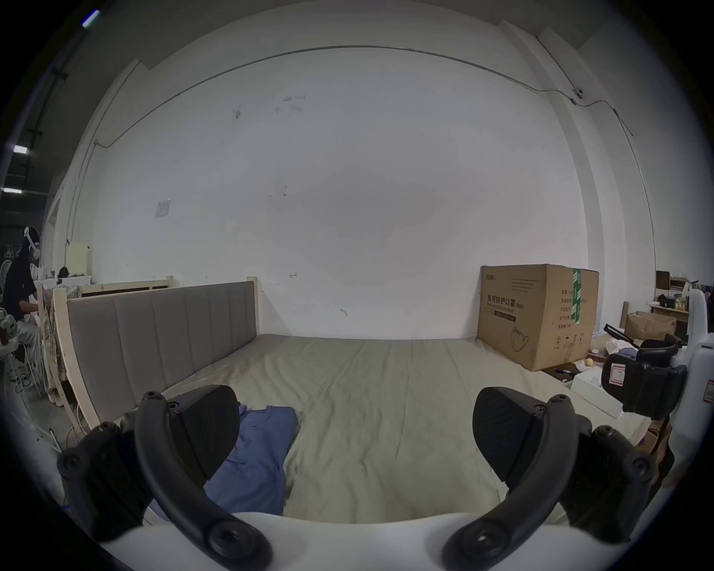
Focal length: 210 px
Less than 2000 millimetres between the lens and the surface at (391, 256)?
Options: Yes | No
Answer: Yes
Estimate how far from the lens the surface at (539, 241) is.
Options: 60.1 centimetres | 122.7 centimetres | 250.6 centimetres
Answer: 122.7 centimetres
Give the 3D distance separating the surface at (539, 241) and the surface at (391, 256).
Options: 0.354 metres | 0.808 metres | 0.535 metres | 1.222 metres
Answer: 1.222 metres
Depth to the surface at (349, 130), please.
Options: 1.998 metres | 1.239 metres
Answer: 1.239 metres
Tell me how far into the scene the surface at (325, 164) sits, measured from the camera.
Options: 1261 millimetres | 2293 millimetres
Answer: 1261 millimetres
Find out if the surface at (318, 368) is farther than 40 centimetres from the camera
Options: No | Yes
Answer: Yes
